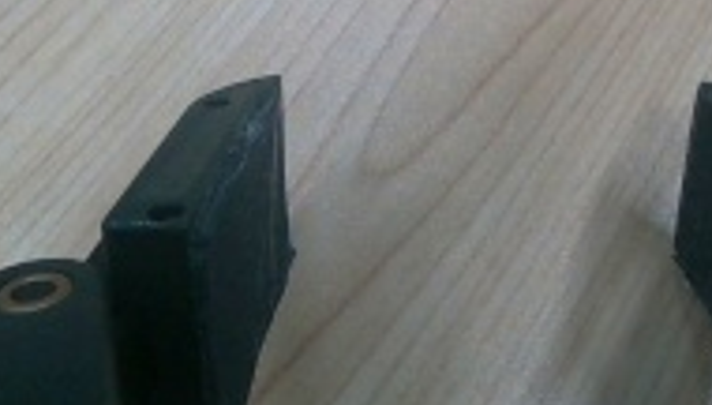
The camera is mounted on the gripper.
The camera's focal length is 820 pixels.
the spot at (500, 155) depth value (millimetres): 116
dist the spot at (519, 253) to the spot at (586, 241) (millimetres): 9
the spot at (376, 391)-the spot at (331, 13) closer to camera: spot at (376, 391)
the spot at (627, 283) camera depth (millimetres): 108
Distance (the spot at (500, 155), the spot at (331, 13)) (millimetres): 35
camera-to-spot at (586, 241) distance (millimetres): 110
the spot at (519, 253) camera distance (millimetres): 110
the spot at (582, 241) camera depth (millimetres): 110
